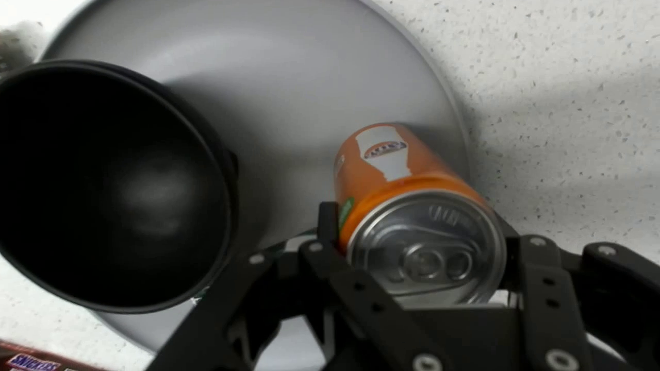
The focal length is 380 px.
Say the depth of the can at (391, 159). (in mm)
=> about 154 mm
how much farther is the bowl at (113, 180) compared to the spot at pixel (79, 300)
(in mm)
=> about 29 mm
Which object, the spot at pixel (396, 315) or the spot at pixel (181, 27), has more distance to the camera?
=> the spot at pixel (181, 27)
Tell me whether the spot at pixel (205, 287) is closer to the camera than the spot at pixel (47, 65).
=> nope
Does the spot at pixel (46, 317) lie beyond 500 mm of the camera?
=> nope
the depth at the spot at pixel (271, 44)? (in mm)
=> about 201 mm
